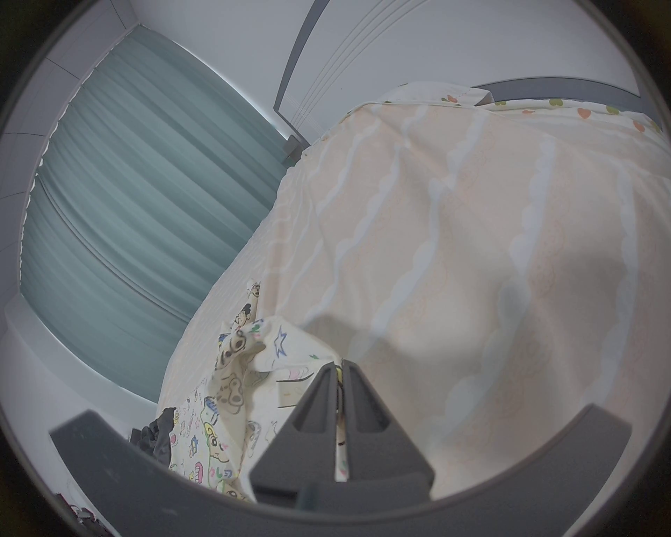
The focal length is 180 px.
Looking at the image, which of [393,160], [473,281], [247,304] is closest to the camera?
[473,281]

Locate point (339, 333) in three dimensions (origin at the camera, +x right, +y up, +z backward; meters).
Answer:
(0.003, -0.055, -0.150)

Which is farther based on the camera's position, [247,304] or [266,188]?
[266,188]

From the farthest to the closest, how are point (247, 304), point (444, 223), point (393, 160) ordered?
point (247, 304), point (393, 160), point (444, 223)

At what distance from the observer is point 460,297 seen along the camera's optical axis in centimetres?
9.3

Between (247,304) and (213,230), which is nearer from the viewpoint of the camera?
(247,304)

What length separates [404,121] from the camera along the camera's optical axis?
18.6 centimetres

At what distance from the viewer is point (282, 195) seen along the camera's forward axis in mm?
508

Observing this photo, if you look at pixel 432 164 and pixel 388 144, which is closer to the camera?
pixel 432 164

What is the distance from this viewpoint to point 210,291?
1.05m

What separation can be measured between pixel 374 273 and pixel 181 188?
1573 millimetres

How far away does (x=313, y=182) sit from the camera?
0.27 meters

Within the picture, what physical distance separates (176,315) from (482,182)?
77.56 inches

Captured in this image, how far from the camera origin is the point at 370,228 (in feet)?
0.57

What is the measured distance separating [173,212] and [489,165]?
1671 millimetres

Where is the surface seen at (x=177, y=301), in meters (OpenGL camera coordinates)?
(-1.381, -0.287, -1.252)

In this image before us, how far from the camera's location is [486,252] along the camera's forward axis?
0.09m

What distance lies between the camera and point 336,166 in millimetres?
243

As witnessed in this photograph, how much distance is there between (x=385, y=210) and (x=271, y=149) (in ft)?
4.94

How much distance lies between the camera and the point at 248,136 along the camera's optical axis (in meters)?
1.12

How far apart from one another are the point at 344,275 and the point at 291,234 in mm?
224

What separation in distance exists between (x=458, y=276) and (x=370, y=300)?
0.07 meters

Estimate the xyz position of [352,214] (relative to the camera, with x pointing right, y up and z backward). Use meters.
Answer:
(0.019, 0.061, -0.197)
